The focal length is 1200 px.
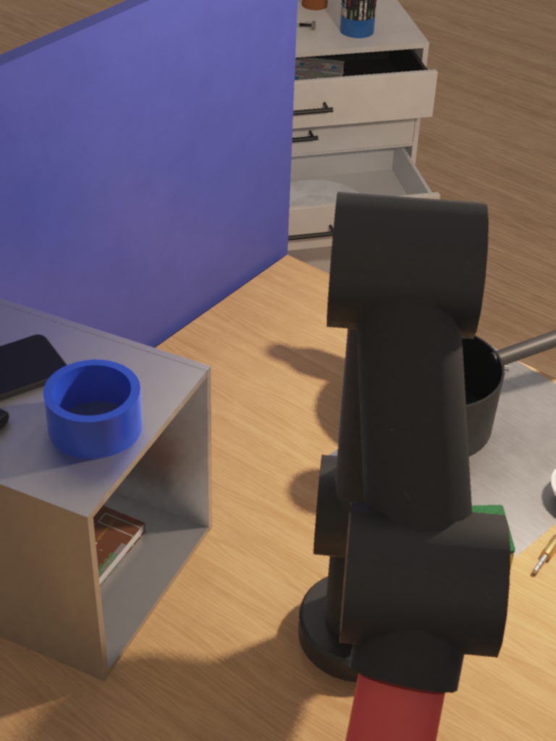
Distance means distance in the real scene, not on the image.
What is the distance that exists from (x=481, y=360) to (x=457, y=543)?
809 millimetres

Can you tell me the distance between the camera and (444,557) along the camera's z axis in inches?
31.52

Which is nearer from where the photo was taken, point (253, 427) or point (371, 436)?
point (371, 436)

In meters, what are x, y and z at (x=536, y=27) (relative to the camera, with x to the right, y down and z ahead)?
(0.905, -1.202, 4.199)

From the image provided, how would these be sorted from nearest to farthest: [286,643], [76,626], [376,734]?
[376,734]
[76,626]
[286,643]

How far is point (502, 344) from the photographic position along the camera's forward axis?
2.805 m

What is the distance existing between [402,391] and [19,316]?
63.2cm

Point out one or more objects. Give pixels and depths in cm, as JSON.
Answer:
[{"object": "plug", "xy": [546, 553], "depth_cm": 140.5}]

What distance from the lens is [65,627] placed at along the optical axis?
48.57 inches

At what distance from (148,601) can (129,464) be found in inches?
9.56

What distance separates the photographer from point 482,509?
55.73 inches

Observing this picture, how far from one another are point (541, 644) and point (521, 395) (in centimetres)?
42.1

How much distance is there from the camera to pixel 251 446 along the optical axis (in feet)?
5.076

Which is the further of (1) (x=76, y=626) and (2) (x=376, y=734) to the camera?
(1) (x=76, y=626)

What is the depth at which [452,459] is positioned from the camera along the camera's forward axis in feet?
2.717

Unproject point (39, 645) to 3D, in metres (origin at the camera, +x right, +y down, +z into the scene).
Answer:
(-0.254, 0.293, 1.278)

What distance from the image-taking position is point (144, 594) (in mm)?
1343

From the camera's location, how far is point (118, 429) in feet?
3.779
